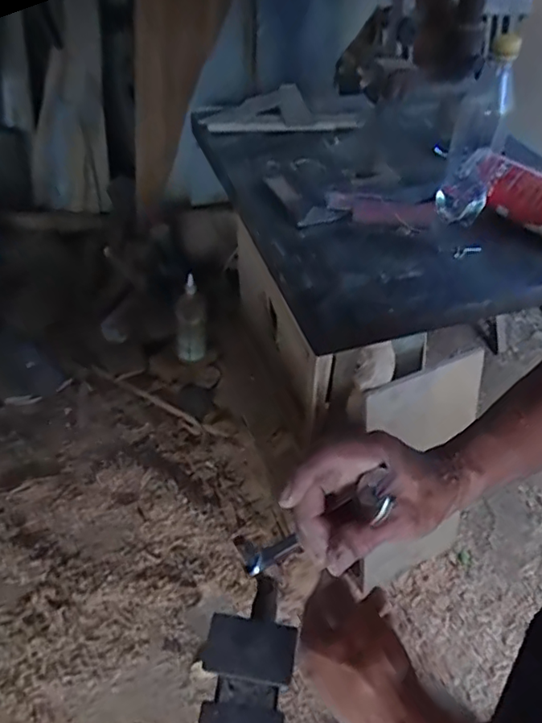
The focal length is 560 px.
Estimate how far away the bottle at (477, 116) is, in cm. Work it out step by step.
Edges: (508, 32), (455, 222)
Actual size ≈ 23.0 cm
Size in pixels = √((508 − 455)² + (222 − 32)²) = 197 px
Distance from the camera = focal length × actual size ÷ size in pixels = 560 × 23.0 ÷ 197 = 65.4 cm
